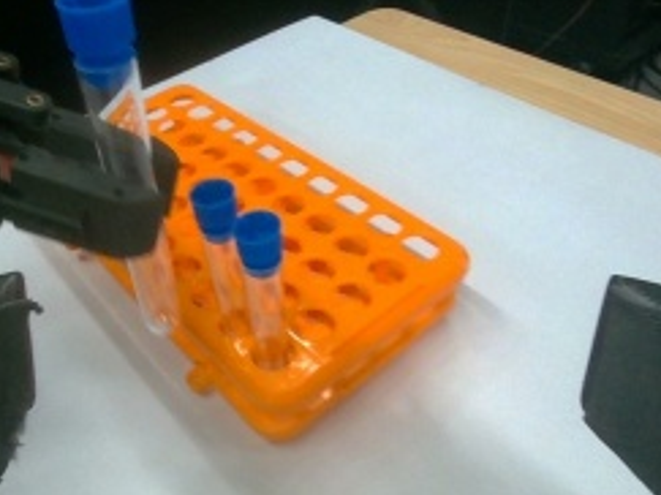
**Depth to the tube near [121, 145], please.**
144 millimetres

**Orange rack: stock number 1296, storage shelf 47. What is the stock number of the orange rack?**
The orange rack's stock number is 1296.

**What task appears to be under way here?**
Moving test tubes in or out of a rack.

**How far is the surface at [360, 471] located from the surface at [91, 327]?**
162 millimetres

**What's the depth to the orange rack near [352, 254]?**
293 millimetres

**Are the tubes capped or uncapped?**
The tubes are capped.

**Between the orange rack near [352, 254] and the tube near [121, 145], what's the distance?**
164 millimetres

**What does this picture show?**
An orange rack on a white surface holds two clear tubes with blue caps, while a dark gripper holds a third one beside it.

